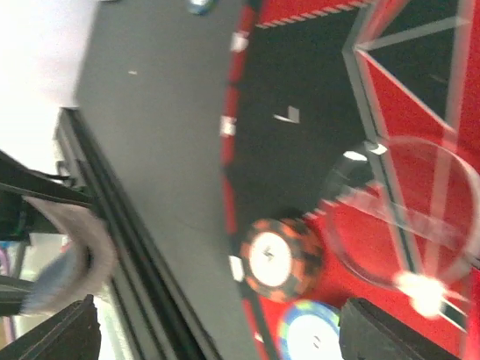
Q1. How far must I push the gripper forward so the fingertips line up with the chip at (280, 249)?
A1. I'd say 7.1 centimeters.

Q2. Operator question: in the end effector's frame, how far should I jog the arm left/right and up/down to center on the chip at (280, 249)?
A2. The gripper should go 3.1 centimeters right and 2.6 centimeters down.

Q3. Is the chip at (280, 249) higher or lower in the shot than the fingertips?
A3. The chip at (280, 249) is higher in the shot.

